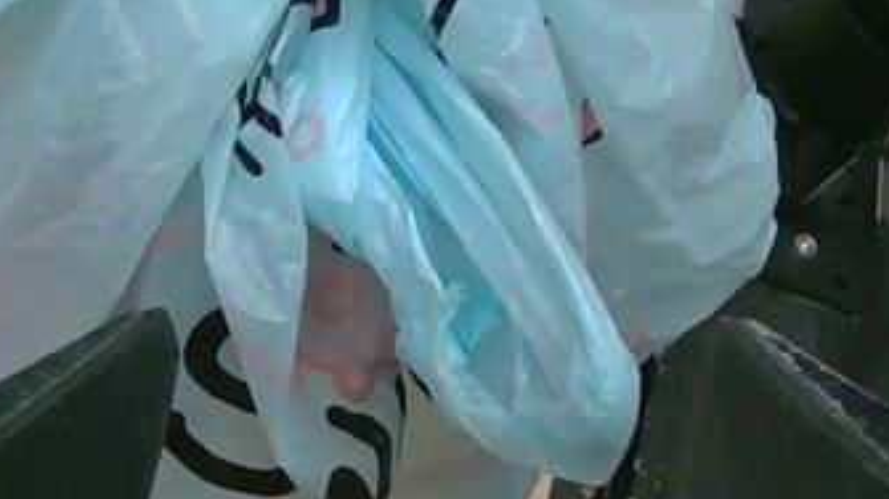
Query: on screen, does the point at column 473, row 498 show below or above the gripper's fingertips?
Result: Below
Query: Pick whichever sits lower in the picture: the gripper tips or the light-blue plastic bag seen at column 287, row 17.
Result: The gripper tips
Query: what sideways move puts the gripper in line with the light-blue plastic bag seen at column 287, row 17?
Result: Left 2.3 cm
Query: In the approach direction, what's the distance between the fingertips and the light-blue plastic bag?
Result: 4.0 cm
